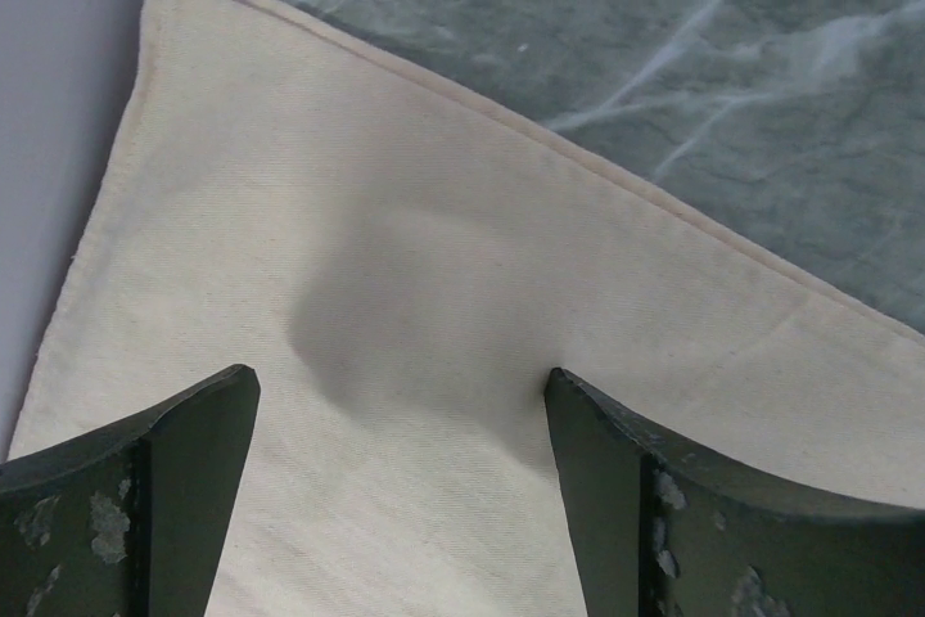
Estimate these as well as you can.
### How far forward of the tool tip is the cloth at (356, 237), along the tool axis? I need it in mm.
34

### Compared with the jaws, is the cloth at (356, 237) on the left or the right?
left

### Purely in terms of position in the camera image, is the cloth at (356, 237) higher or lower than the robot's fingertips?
higher

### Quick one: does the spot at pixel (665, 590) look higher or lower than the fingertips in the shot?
lower

